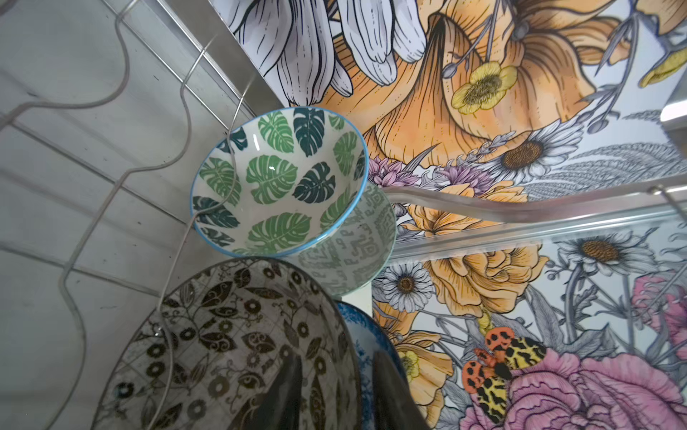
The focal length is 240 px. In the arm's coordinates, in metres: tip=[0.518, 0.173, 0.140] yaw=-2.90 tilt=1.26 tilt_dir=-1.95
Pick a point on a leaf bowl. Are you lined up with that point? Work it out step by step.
Leaf bowl: at (278, 178)
Where the gripper would land, going straight down: (333, 365)
Error right in the picture ≈ 0.039 m (as if seen from straight overhead; perspective puts the point's pixel left of the landing spot)
Error up in the picture ≈ 0.132 m
Picture right, in the arm's axes = (cos(yaw), sin(yaw)) = (cos(-2.90), sin(-2.90)) = (-0.971, -0.239)
Picture up, in the arm's axes = (-sin(yaw), cos(yaw)) = (0.239, -0.971)
Move = error right × picture right + error up × picture up = 0.039 × (-0.971, -0.239) + 0.132 × (0.239, -0.971) = (-0.006, -0.137) m
New position = tip + move = (0.518, 0.173) + (-0.006, -0.137) = (0.512, 0.036) m
Length of the move = √((-0.006)² + (-0.137)²) = 0.137 m
Lined up (within 0.02 m)? 0.137 ≥ 0.02, so no
